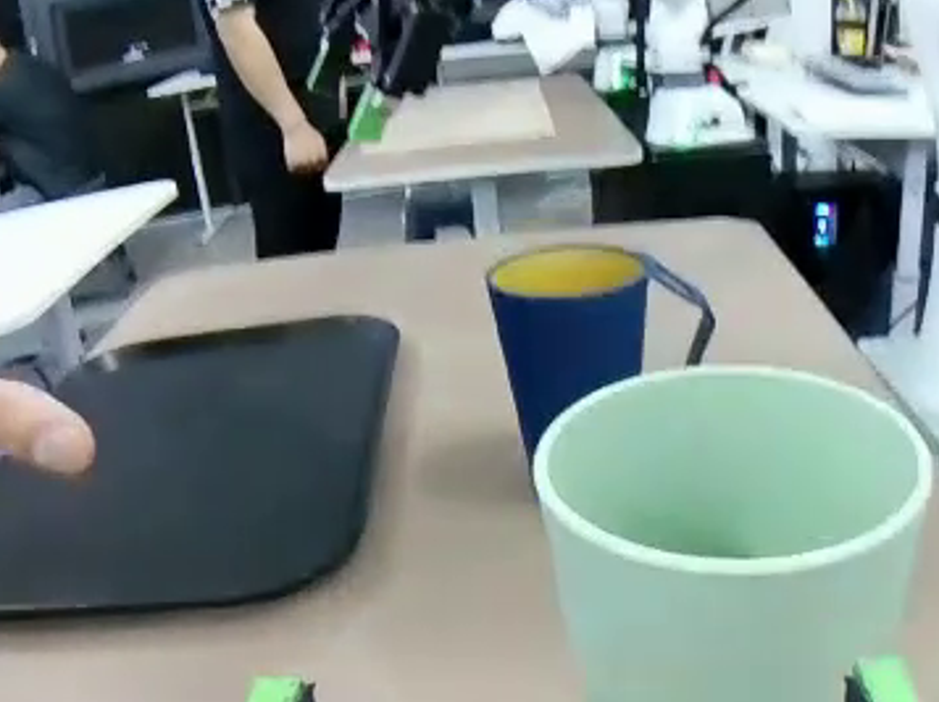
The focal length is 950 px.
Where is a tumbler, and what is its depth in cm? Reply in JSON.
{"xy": [737, 624], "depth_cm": 17.7}
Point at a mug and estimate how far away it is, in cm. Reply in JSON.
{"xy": [574, 340], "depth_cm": 43.0}
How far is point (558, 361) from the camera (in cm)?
43.6
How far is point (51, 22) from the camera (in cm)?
407.9
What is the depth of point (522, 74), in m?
3.521
